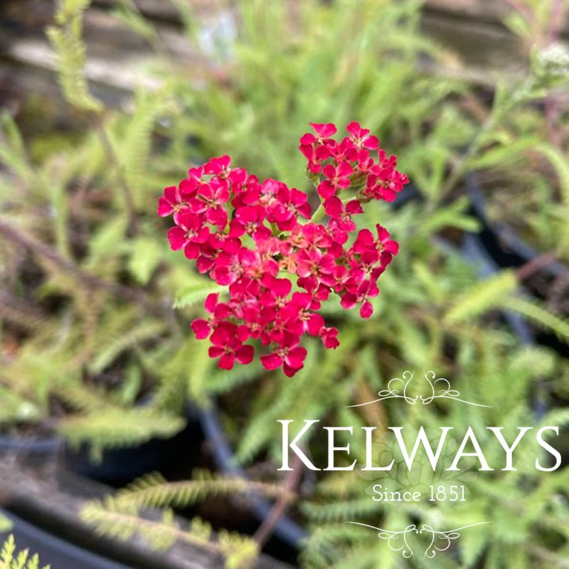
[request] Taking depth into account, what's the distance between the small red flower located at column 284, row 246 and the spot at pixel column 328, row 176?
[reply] Approximately 2.0 cm
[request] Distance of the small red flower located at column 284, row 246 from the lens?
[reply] Approximately 20.6 cm
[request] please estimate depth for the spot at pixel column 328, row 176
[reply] Approximately 21.5 cm
